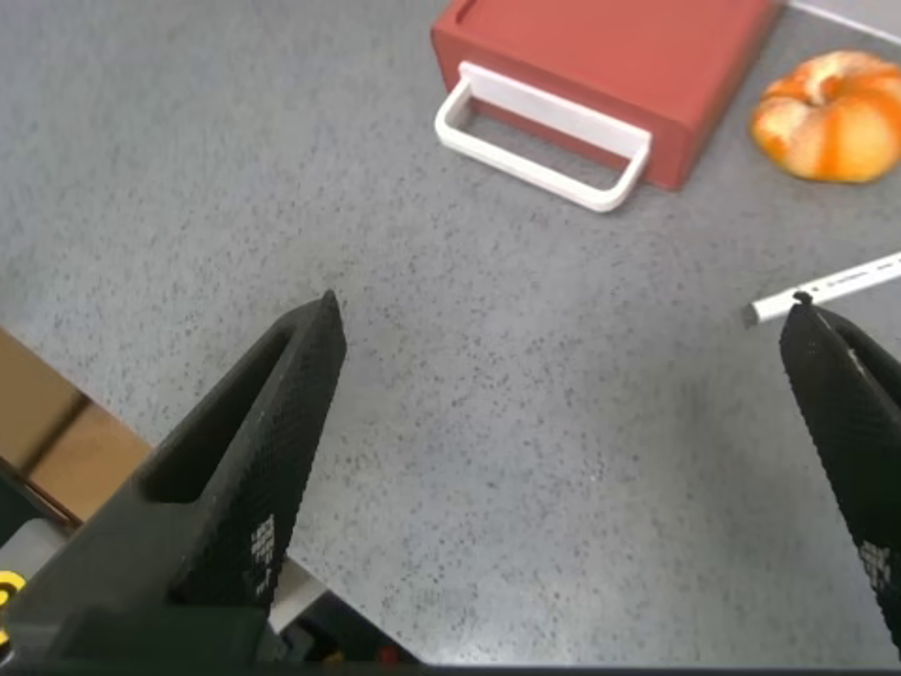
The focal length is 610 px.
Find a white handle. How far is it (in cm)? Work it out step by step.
Position in the image: (485, 85)
Opposite edges: (525, 179), (557, 98)
Size in pixels = sqrt((557 - 525)^2 + (179 - 98)^2) = 87 px
Real size: about 6.0 cm
Depth = focal length * real size / size in pixels = 610 * 6.0 / 87 = 42.1 cm
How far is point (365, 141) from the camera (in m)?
0.493
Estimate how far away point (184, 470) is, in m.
0.081
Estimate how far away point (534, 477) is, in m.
0.389
